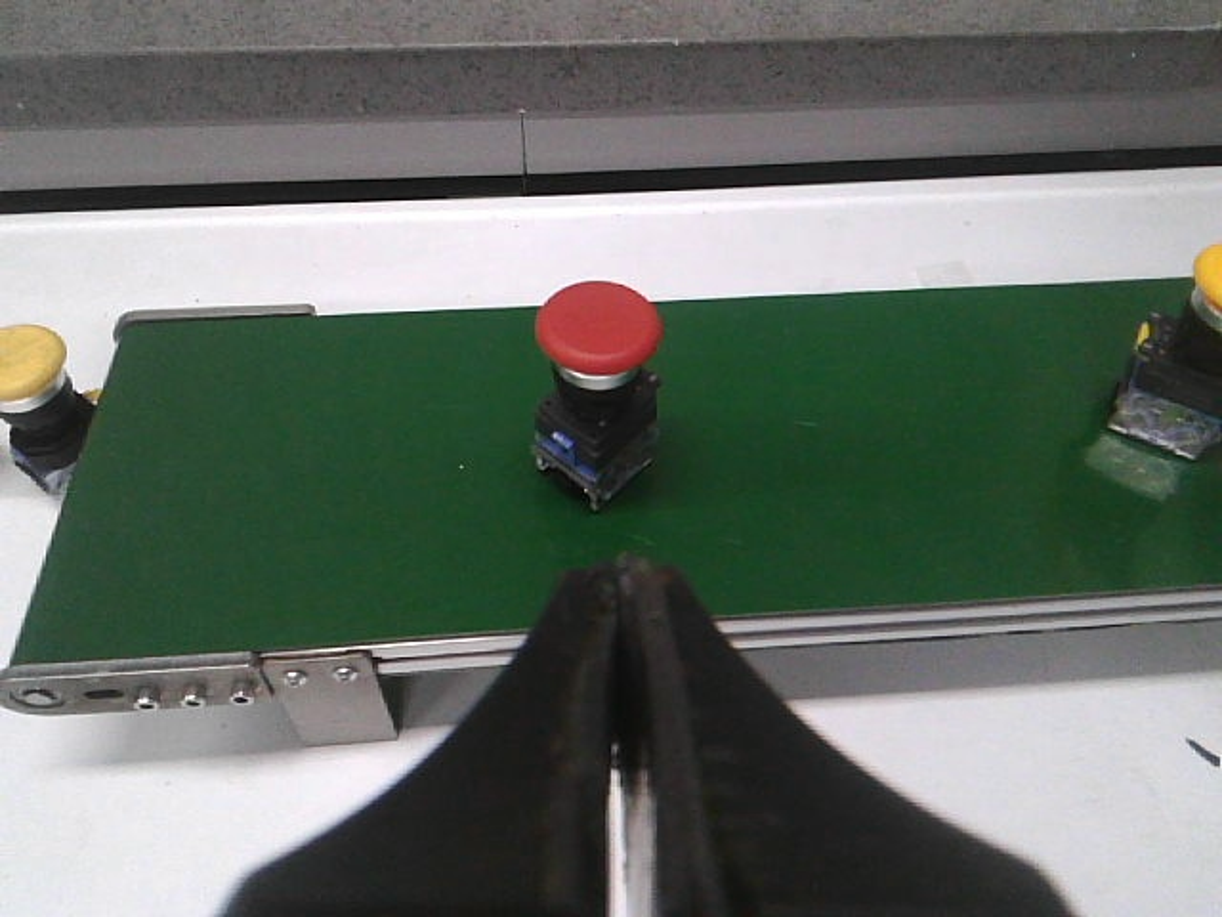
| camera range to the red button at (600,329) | 11.0in |
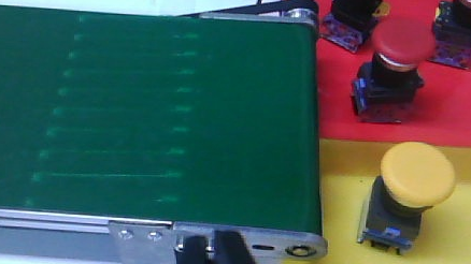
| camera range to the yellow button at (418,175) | 11.0in |
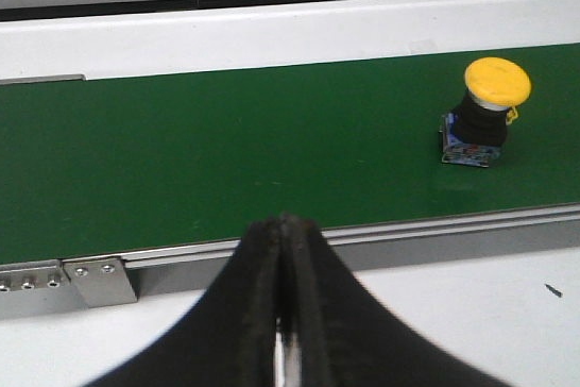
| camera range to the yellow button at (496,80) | 12.3in |
